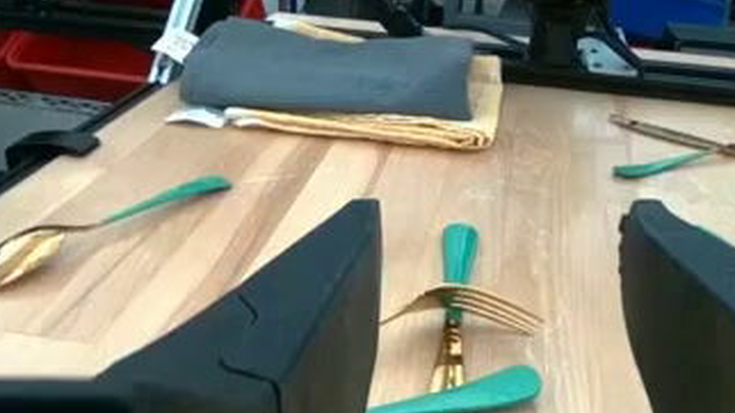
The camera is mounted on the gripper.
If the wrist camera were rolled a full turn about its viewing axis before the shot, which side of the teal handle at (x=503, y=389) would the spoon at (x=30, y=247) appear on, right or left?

left

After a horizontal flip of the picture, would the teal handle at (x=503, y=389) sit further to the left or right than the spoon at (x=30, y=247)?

left

